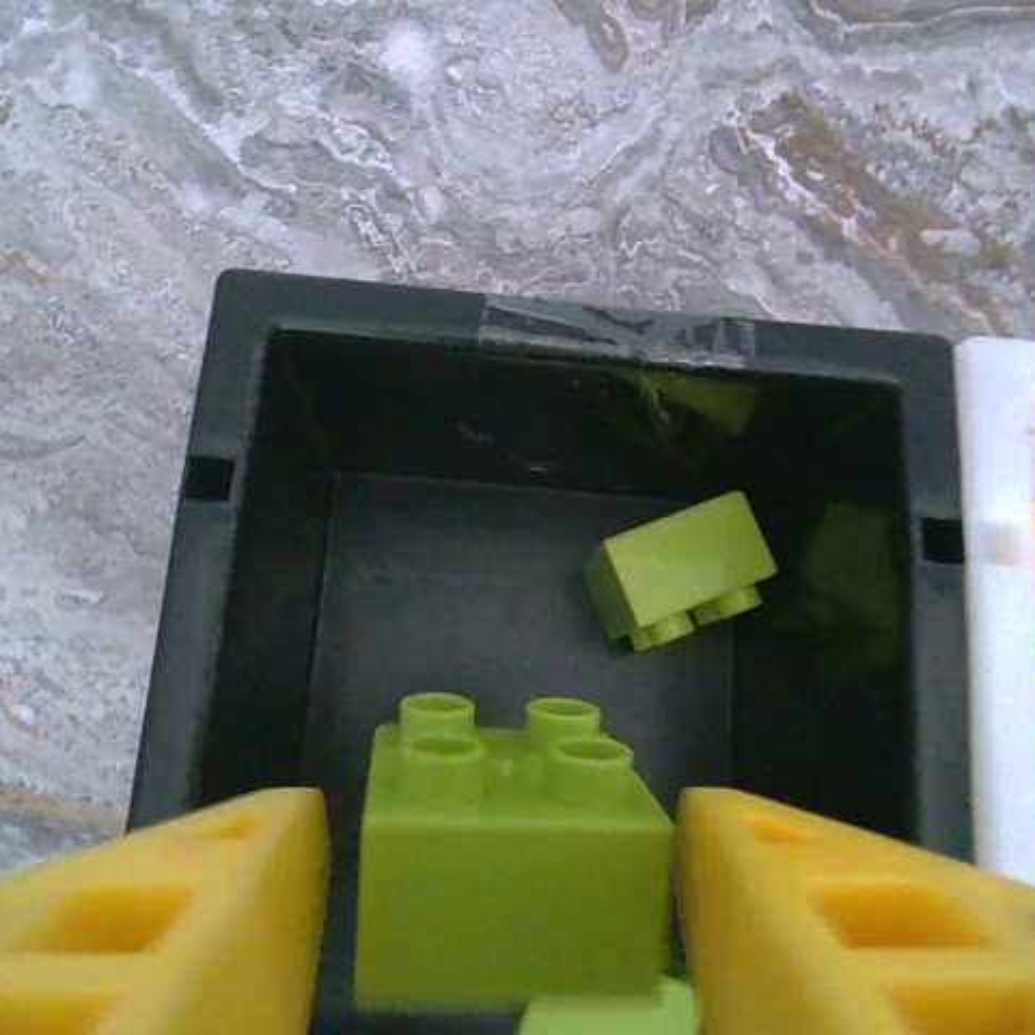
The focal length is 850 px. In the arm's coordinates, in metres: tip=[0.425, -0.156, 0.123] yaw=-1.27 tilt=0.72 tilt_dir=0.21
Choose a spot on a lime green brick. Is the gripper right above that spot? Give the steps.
Lime green brick: pixel (512, 861)
Spot straight below the gripper: (501, 837)
Gap right in the image: about 0.001 m
Gap up in the image: about -0.001 m
Image right, in the arm's axes = (cos(yaw), sin(yaw)) = (cos(-1.27), sin(-1.27)) = (0.296, -0.955)
Image up, in the arm's axes = (-sin(yaw), cos(yaw)) = (0.955, 0.296)
Move = gap right * image right + gap up * image up = 0.001 * (0.296, -0.955) + (-0.001) * (0.955, 0.296) = (-0.001, -0.001) m
Goal = tip + move = (0.425, -0.156) + (-0.001, -0.001) = (0.424, -0.157) m
Distance to move = sqrt((-0.001)^2 + (-0.001)^2) = 0.001 m
Lined up (within 0.02 m)? 0.001 < 0.02, so yes
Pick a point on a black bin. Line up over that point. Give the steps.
Black bin: pixel (233, 626)
Spot straight below the gripper: (501, 837)
Gap right in the image: about -0.038 m
Gap up in the image: about 0.027 m
Image right, in the arm's axes = (cos(yaw), sin(yaw)) = (cos(-1.27), sin(-1.27)) = (0.296, -0.955)
Image up, in the arm's axes = (-sin(yaw), cos(yaw)) = (0.955, 0.296)
Move = gap right * image right + gap up * image up = -0.038 * (0.296, -0.955) + 0.027 * (0.955, 0.296) = (0.015, 0.044) m
Goal = tip + move = (0.425, -0.156) + (0.015, 0.044) = (0.440, -0.112) m
Distance to move = sqrt(0.015^2 + 0.044^2) = 0.046 m
Already lined up (within 0.02 m)? 0.046 >= 0.02, so no
